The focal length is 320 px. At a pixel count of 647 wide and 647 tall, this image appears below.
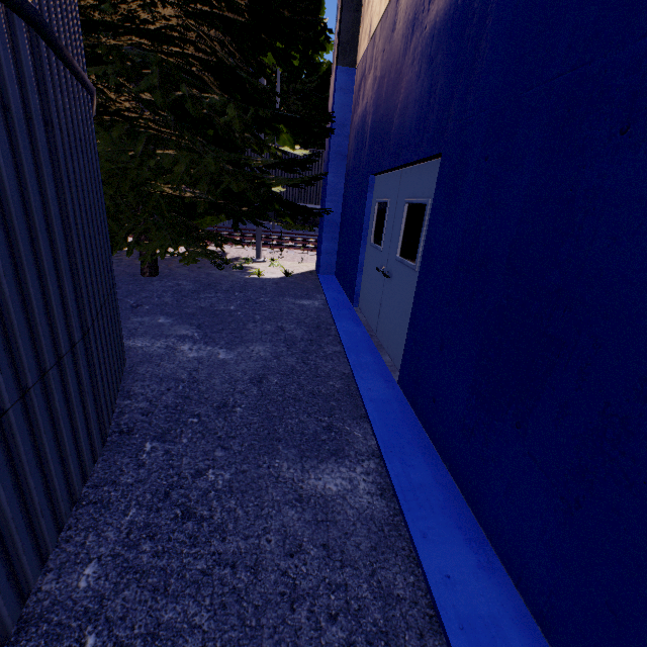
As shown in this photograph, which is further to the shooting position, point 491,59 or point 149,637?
point 491,59

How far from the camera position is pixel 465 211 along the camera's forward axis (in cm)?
258

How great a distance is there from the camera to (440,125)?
3109 millimetres

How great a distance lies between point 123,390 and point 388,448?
272cm

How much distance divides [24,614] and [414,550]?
2.08 meters

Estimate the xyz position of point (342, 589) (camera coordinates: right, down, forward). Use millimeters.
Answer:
(104, 1484, 1803)

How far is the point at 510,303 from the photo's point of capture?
2.02 metres

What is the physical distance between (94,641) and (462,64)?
449cm

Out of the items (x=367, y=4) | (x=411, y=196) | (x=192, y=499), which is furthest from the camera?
(x=367, y=4)

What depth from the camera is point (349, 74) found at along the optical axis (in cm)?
777

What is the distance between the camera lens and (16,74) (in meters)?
1.58

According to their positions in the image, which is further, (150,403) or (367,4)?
(367,4)

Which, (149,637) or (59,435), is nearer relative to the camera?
(149,637)

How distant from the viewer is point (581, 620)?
57.0 inches

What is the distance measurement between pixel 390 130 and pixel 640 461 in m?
4.80

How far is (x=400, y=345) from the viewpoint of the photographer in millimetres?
4156

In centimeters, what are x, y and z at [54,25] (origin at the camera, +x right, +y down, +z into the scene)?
(-172, -190, 206)

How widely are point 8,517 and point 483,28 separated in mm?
4236

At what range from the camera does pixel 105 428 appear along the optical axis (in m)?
2.67

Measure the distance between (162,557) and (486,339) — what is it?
2434 mm

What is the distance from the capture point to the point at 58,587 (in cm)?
169

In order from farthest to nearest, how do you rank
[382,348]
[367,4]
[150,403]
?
[367,4], [382,348], [150,403]

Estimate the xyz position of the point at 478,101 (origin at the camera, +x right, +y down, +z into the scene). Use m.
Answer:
(1.19, -1.70, 2.48)
